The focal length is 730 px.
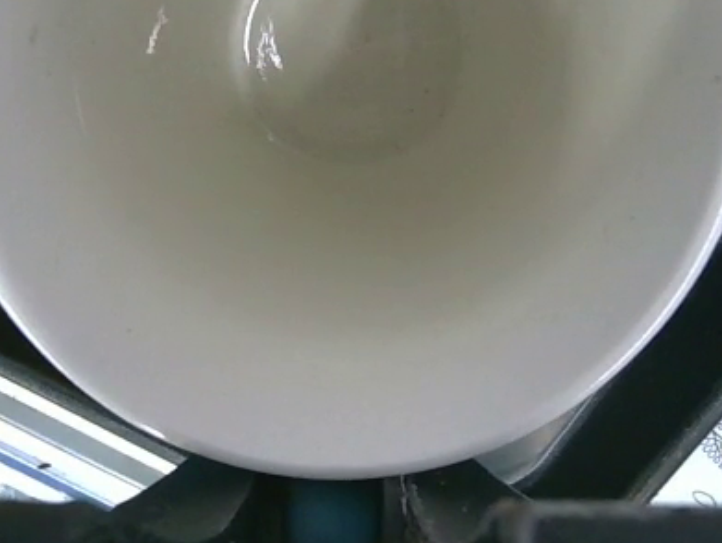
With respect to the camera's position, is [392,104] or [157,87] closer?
[157,87]

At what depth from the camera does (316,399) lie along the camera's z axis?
0.088m

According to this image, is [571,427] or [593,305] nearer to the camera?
[593,305]

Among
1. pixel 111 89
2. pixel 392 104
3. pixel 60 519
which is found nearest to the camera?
pixel 60 519

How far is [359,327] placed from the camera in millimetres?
99

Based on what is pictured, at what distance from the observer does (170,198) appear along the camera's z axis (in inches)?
4.37

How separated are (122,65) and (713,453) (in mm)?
177

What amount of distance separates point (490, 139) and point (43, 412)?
0.514ft

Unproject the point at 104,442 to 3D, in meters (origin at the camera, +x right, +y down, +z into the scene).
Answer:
(-0.076, 0.051, 0.210)

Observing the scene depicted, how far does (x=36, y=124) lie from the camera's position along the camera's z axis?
0.290ft

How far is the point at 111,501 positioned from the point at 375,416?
161 mm

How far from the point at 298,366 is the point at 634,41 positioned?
0.192ft

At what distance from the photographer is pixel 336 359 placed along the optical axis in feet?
0.307

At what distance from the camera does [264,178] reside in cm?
13.7

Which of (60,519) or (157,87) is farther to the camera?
(157,87)

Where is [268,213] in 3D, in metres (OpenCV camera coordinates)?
(-0.016, -0.010, 0.126)

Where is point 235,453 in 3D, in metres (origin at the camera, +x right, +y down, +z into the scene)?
(-0.014, 0.021, 0.082)

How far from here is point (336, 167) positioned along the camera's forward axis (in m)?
0.149

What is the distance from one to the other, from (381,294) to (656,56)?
47mm

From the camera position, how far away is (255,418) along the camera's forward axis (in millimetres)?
85

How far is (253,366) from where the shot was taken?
9.2cm

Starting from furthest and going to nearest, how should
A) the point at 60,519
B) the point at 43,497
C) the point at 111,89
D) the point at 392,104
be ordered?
the point at 43,497
the point at 392,104
the point at 111,89
the point at 60,519
